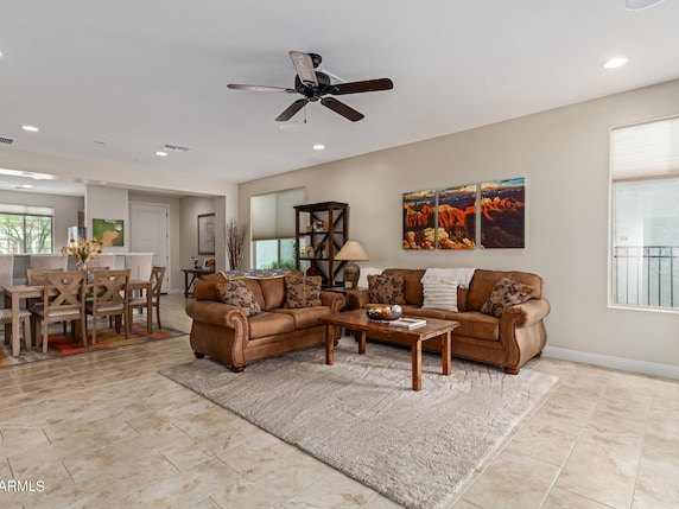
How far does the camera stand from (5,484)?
1963mm

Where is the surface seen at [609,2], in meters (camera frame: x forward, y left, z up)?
(2.35, -1.67, 1.56)

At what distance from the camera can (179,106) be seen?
13.1ft

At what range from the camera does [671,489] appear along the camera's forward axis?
1.90m

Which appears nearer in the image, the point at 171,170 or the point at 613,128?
the point at 613,128

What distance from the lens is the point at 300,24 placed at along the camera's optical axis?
2.56 m

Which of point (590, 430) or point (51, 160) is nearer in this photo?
point (590, 430)

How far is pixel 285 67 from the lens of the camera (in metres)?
3.18

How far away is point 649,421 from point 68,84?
17.8 ft

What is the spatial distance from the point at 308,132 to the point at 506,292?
306cm

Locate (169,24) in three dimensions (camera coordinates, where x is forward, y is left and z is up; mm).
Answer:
(2553, 1144, 1546)

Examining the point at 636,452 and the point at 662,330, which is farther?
the point at 662,330

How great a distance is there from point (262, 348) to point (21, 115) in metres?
3.74

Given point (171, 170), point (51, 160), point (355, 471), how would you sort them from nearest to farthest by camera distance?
point (355, 471)
point (51, 160)
point (171, 170)

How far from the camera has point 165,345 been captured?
15.8 feet

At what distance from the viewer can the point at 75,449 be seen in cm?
230

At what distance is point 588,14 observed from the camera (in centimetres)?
246

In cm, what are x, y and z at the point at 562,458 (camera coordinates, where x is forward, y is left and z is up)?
(218, -128, -117)

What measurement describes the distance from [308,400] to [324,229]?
3.78 meters

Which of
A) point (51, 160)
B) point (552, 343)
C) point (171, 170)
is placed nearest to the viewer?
point (552, 343)

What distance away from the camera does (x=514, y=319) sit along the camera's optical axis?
3.50 metres

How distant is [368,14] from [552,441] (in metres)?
2.95

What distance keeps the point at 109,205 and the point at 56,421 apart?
627 cm
